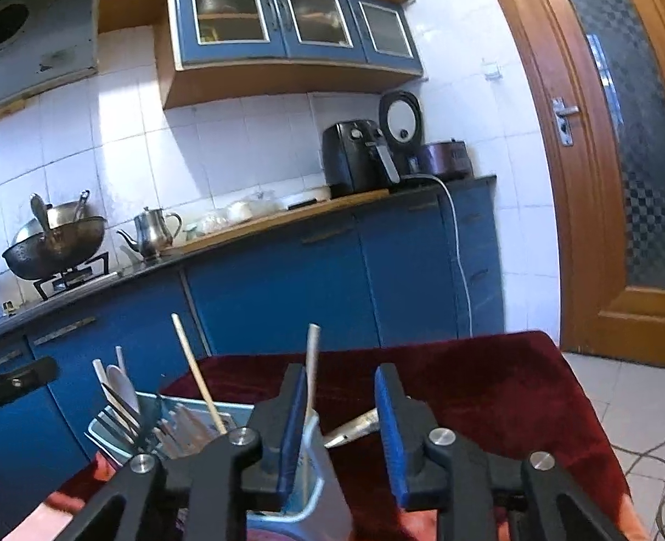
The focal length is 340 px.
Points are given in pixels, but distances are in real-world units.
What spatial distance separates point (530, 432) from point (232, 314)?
2.038ft

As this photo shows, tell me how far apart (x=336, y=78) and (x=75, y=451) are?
4.933 ft

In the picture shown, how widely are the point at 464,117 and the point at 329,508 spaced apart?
1503 millimetres

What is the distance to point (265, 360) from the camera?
52.5 centimetres

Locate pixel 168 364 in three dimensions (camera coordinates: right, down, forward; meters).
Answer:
(-0.347, 0.194, 0.628)

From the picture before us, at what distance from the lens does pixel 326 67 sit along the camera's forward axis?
109.1 cm

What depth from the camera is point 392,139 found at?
1.344 meters

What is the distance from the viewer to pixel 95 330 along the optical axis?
21.18 inches

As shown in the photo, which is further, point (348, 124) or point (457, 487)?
point (348, 124)

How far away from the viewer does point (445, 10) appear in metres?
1.115

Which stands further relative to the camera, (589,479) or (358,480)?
(358,480)

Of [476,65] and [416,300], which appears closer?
[416,300]

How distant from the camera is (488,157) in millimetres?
1270

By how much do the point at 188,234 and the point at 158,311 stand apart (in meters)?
0.478

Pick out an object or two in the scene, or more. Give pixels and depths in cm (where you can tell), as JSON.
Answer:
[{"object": "wooden door", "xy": [628, 142]}, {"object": "holder", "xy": [323, 500], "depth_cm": 16.8}, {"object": "chopstick", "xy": [311, 363]}, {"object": "metal utensil", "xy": [352, 429]}]

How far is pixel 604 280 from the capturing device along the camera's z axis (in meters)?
0.966

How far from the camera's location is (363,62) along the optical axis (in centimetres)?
113.8

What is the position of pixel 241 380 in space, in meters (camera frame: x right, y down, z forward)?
(-0.136, 0.163, 0.469)
